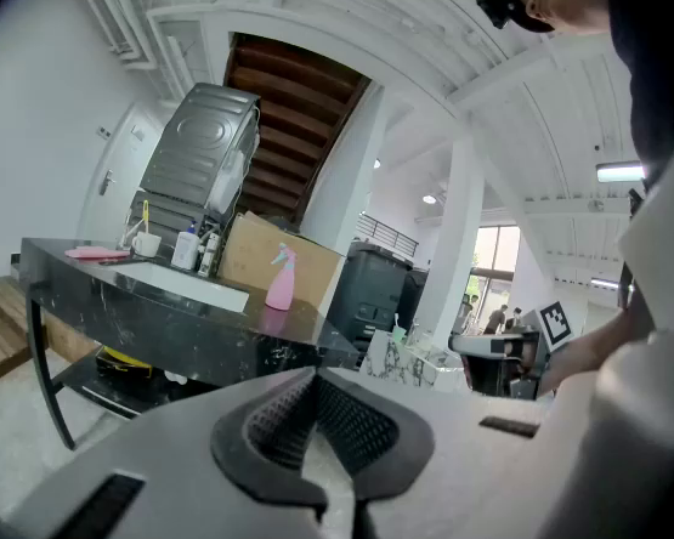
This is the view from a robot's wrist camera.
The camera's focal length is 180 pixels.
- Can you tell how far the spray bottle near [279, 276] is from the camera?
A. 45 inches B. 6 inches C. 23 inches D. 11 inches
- C
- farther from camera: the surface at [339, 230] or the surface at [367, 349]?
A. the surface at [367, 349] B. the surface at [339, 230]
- A
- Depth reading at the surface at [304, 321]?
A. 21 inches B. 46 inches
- A
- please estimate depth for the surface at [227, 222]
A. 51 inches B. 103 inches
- A
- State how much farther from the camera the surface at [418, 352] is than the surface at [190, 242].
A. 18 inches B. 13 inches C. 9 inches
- A
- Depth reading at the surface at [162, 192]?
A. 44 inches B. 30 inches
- B
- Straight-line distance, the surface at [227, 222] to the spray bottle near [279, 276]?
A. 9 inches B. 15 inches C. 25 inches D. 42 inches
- D
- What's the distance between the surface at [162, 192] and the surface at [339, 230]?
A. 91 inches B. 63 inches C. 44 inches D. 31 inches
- C
